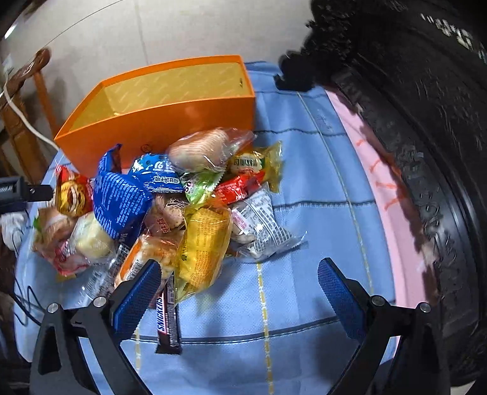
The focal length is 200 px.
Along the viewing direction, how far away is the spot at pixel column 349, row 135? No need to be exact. Somewhere near 37 centimetres.
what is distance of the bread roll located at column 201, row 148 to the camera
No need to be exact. Estimated at 18 centimetres.
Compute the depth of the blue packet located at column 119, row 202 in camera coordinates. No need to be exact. The blue packet located at column 119, row 202 sits about 16 centimetres away.
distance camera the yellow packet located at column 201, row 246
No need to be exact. Looks like 16 centimetres.
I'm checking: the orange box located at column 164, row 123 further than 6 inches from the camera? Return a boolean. True
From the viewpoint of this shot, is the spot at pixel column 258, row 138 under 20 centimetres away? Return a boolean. False
